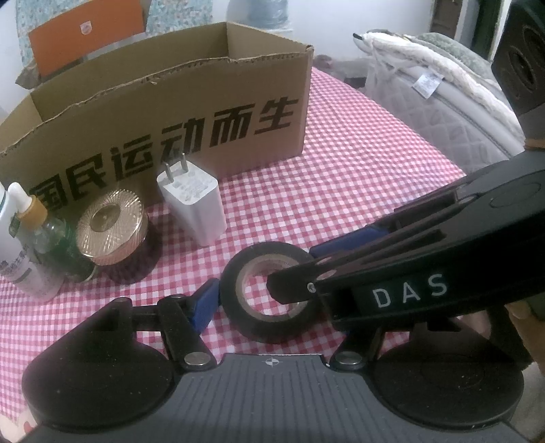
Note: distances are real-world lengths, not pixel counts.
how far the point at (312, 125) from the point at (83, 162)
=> 24.3 centimetres
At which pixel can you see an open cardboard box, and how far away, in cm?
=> (153, 112), 14.5 centimetres
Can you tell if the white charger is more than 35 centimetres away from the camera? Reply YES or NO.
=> NO
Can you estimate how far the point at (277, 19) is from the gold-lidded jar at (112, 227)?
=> 161.5 centimetres
